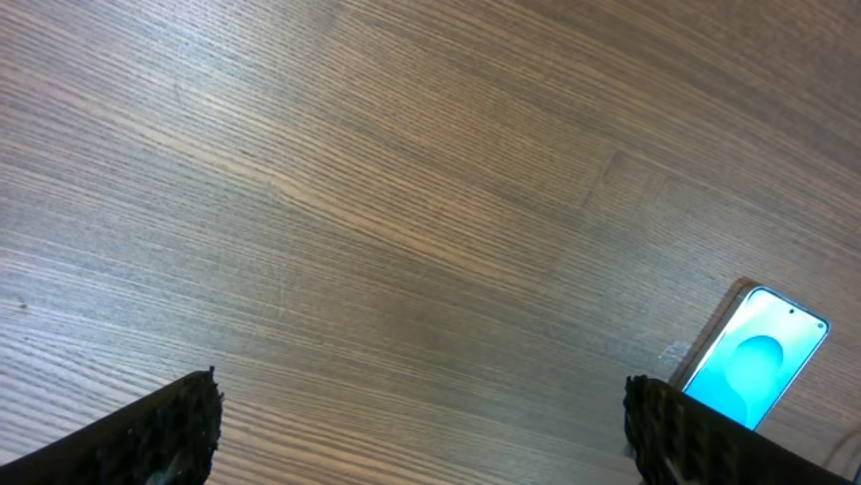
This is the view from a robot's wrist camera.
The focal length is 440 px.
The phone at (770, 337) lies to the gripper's right.
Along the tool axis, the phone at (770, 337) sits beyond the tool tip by 157 millimeters.
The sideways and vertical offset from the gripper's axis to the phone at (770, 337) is 222 millimeters to the right and 107 millimeters down.
